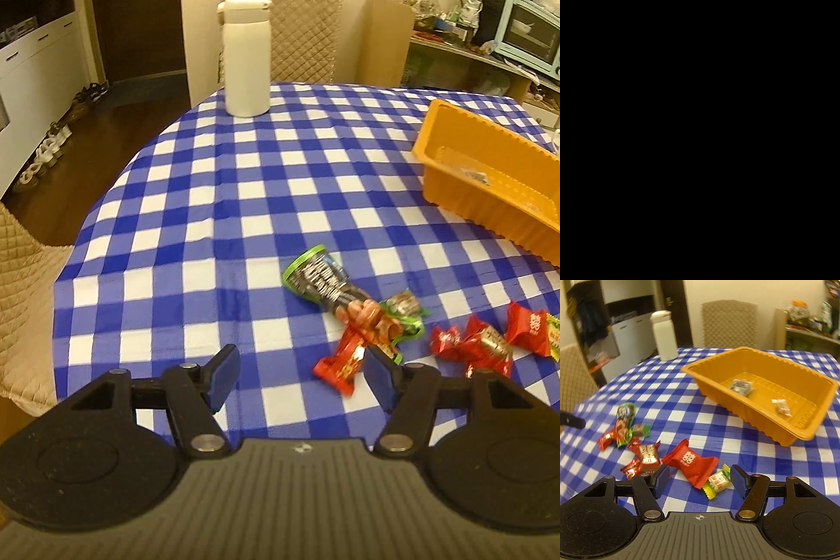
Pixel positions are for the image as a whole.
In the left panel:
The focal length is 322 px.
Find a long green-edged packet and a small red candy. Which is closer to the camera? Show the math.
Long green-edged packet: pixel (323, 284), depth: about 25.2 cm
Small red candy: pixel (339, 366), depth: about 22.0 cm
Compare the depths: 22.0 < 25.2
Closer to the camera: small red candy
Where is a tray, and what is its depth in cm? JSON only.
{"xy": [509, 224], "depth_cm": 30.6}
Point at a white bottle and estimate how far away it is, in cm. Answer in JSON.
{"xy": [246, 65], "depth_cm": 37.2}
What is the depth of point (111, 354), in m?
0.217
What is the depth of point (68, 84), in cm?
172.5
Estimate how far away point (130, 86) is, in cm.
221.3
